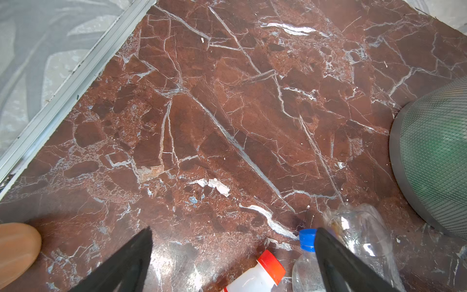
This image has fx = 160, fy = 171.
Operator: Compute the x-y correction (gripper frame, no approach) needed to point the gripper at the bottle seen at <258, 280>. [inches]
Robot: Right by 1.2 inches / down by 4.6 inches
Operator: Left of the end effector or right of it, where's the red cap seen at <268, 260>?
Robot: Right
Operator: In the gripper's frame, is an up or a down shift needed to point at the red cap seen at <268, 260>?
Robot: Down
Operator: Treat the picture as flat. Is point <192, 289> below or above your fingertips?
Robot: Below
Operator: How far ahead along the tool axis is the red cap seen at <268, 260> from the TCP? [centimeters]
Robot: 5.0 centimeters
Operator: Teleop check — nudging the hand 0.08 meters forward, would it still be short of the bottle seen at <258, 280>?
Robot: No
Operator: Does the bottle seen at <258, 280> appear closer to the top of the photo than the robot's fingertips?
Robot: No
